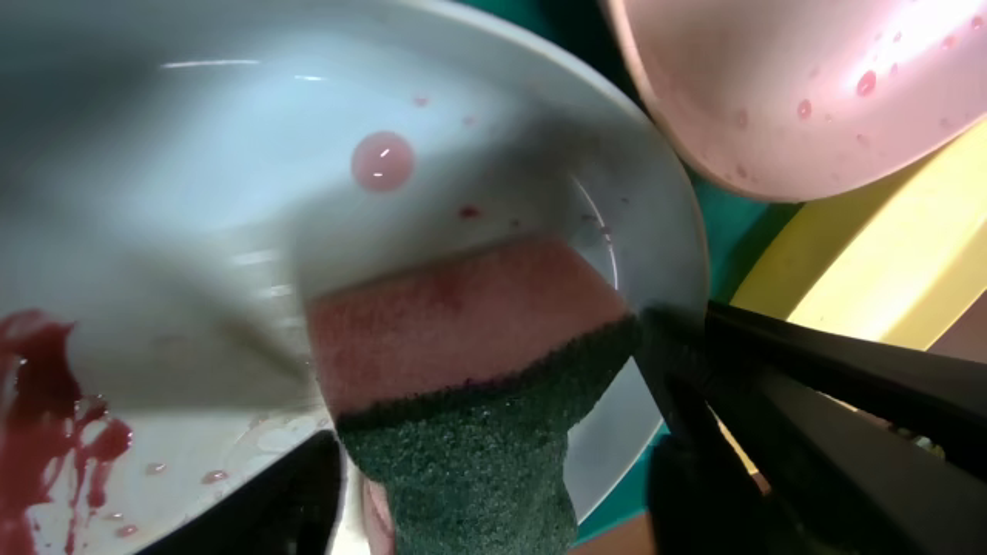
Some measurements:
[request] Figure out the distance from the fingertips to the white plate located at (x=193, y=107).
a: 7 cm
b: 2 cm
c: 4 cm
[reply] a: 7 cm
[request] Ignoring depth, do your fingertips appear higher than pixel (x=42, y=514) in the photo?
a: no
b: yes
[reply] b: yes
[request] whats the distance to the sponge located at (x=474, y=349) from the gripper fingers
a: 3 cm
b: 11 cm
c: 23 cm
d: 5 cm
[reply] a: 3 cm
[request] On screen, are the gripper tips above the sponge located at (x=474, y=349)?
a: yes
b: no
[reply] b: no
